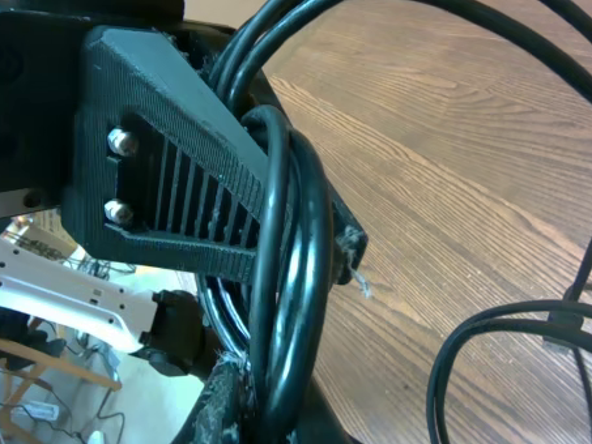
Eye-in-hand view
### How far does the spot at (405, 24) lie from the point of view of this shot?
about 80.0 centimetres

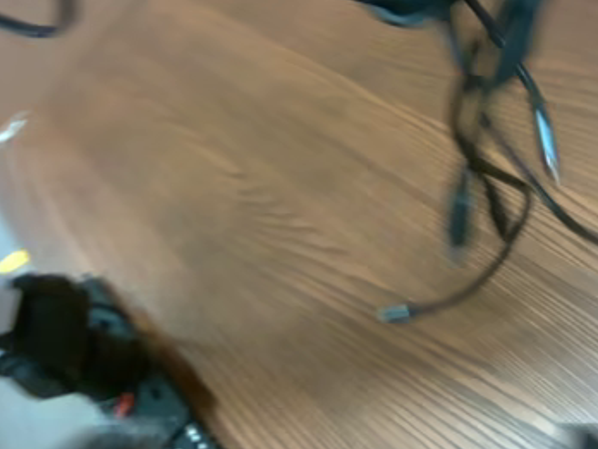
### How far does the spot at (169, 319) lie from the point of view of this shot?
about 60.0 centimetres

